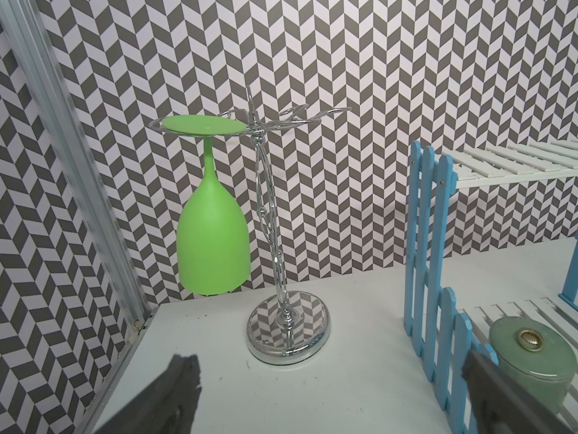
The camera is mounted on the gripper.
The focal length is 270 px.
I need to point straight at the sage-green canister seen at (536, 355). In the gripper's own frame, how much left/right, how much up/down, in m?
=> right: 0.238 / down: 0.185
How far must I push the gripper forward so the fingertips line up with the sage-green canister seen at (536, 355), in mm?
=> 137
